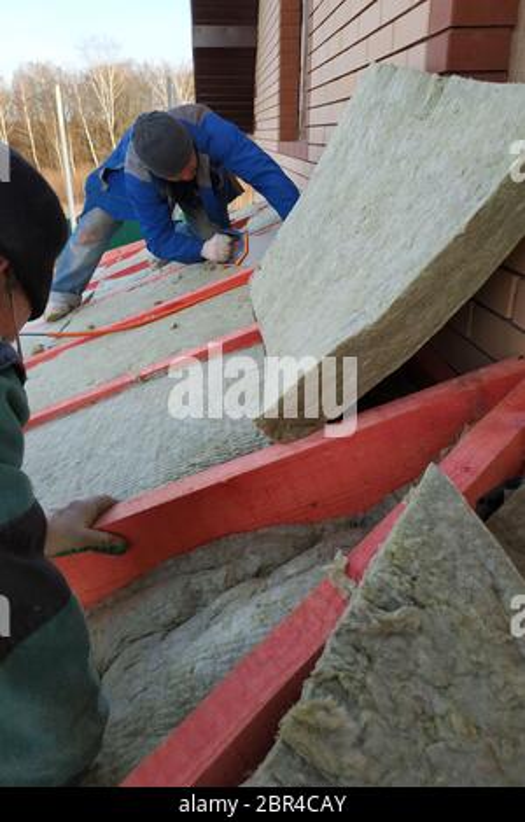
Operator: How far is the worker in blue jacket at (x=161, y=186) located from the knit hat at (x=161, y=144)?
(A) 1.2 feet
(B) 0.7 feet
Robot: (A) 1.2 feet
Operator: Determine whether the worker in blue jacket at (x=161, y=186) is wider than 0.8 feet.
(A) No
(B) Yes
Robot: (B) Yes
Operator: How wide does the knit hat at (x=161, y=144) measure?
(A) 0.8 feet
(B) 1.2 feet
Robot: (A) 0.8 feet
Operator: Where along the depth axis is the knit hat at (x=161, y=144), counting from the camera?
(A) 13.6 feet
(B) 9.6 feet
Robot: (B) 9.6 feet
